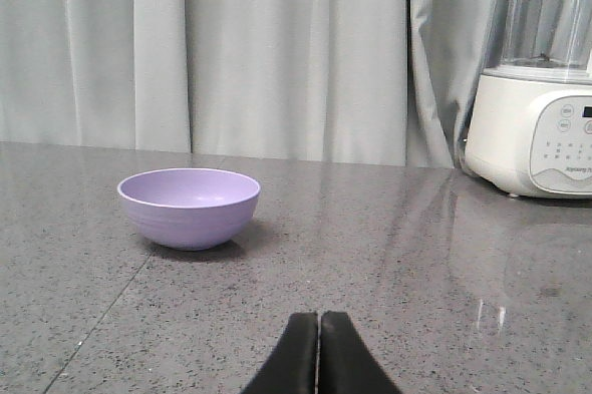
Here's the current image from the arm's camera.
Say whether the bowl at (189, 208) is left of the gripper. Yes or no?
yes

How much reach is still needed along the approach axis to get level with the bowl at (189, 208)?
approximately 30.4cm

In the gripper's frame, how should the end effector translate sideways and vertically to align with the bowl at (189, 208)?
left 11.0cm, then down 7.0cm

